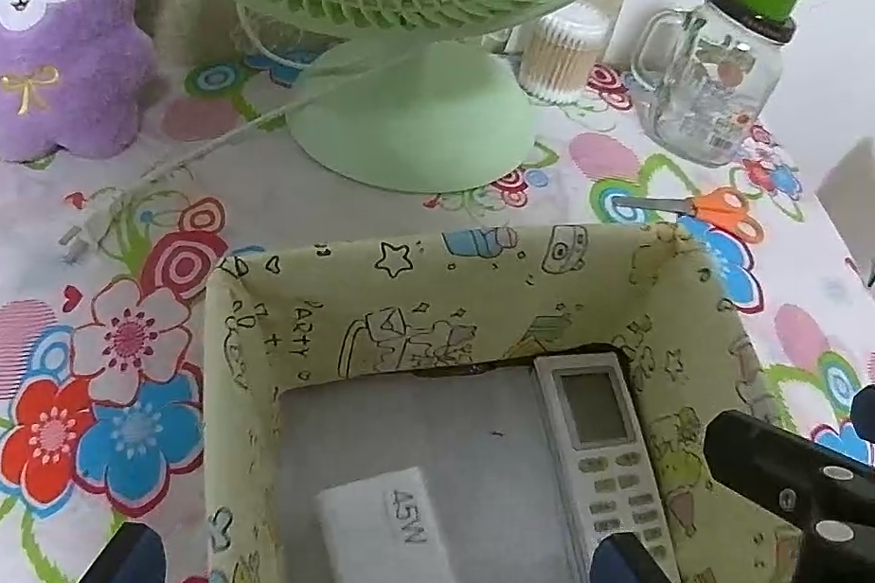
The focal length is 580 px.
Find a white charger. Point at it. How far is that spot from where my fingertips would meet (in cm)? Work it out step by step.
Where the fingertips would meet: at (372, 522), depth ≈ 13.1 cm
White charger: at (385, 545), depth ≈ 21.3 cm
Forward = object depth - fingertip depth = 21.3 - 13.1 = 8.2 cm
Right of the fingertips ≈ 0.5 cm
Down from the fingertips ≈ 3.1 cm
Straight-line distance = sqrt(forward^2 + right^2 + down^2) = sqrt(8.2^2 + 0.5^2 + 3.1^2) = 8.8 cm
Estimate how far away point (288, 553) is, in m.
0.236
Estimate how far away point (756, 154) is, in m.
0.406
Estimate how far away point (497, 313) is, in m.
0.236
